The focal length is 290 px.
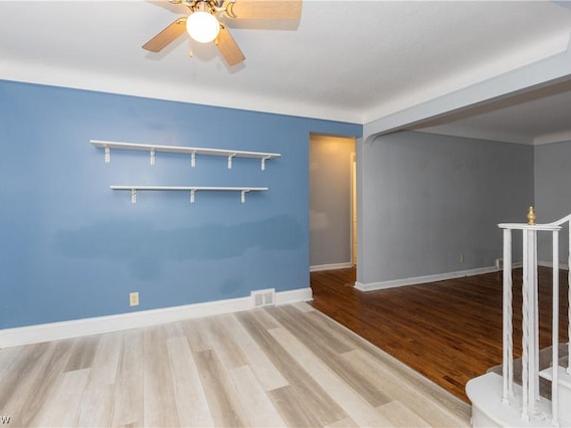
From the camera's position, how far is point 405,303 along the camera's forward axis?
146 inches

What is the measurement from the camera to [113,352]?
7.81 ft

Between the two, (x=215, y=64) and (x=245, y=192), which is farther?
(x=245, y=192)

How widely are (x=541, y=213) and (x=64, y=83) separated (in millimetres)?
7888

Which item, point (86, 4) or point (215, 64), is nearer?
point (86, 4)

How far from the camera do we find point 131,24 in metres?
1.99

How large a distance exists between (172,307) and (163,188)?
1257mm

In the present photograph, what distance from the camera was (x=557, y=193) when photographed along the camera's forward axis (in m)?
5.75

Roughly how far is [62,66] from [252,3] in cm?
210

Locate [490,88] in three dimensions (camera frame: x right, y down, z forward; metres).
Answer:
(1.81, -1.11, 2.70)

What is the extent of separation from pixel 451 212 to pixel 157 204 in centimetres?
453

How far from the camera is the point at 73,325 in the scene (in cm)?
265

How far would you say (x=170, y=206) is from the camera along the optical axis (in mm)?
3021

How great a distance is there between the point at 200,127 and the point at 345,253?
12.6 feet

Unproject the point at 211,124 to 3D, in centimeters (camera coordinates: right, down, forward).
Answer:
(-83, -100, 322)

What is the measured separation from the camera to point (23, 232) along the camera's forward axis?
8.20 feet

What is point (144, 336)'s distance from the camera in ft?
8.81

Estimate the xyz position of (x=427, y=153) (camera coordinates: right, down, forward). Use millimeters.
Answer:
(2229, -959, 4734)

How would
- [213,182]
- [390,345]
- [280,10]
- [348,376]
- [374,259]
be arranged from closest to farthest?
[280,10] < [348,376] < [390,345] < [213,182] < [374,259]

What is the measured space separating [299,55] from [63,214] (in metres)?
2.55

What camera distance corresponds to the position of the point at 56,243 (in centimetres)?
260

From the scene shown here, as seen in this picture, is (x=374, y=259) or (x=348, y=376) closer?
(x=348, y=376)

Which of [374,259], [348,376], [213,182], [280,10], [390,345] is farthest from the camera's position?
[374,259]
